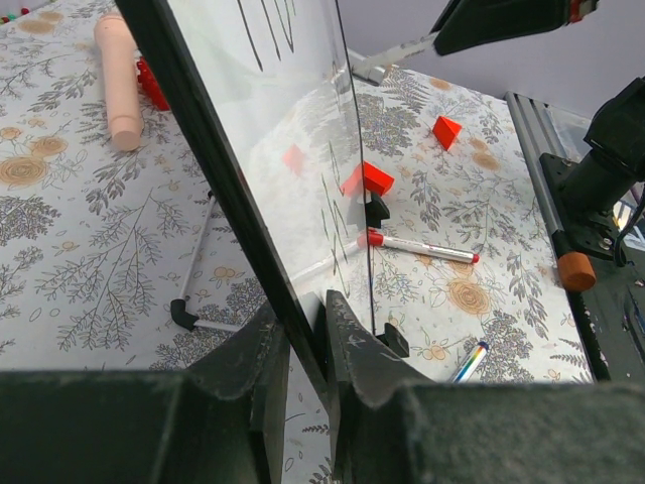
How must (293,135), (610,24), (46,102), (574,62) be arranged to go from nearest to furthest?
(293,135) < (46,102) < (610,24) < (574,62)

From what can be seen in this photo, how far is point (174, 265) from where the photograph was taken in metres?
0.340

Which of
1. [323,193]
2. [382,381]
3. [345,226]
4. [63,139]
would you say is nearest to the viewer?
[382,381]

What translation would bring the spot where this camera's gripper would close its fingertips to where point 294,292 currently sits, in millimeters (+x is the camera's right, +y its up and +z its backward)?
(-1, 8, 41)

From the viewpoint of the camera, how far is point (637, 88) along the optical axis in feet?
1.528

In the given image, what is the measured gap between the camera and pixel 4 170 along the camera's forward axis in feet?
1.189

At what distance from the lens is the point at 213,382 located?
0.233 ft

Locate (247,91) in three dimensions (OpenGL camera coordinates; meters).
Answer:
(-0.016, 0.032, -0.091)

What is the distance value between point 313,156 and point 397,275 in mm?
257

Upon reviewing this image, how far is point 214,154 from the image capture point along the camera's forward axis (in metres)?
0.075

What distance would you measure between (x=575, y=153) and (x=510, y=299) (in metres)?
0.386

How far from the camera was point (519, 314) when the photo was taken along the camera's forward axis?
40.1cm

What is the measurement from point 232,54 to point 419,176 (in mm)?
460

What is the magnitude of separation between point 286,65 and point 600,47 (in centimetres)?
80.9

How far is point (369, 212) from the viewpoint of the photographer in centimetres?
41.7

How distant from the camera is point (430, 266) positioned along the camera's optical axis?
0.416 metres

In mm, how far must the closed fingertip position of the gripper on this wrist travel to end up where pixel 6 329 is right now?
236

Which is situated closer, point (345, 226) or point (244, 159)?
point (244, 159)

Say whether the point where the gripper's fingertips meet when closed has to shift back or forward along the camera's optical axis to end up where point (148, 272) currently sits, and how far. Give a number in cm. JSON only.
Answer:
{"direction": "forward", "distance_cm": 18.0}

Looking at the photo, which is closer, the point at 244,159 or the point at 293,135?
the point at 244,159

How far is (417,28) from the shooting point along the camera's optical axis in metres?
0.743

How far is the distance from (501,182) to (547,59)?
34.4 centimetres

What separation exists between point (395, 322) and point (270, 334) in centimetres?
27.2

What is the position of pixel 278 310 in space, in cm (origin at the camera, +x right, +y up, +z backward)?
(-1.1, -1.7, -10.6)

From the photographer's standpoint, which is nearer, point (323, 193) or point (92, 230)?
point (323, 193)

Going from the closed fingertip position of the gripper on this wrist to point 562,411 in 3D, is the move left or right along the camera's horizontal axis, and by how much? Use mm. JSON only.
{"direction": "right", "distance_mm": 24}

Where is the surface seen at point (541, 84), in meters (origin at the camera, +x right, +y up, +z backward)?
(0.391, 0.282, -0.780)
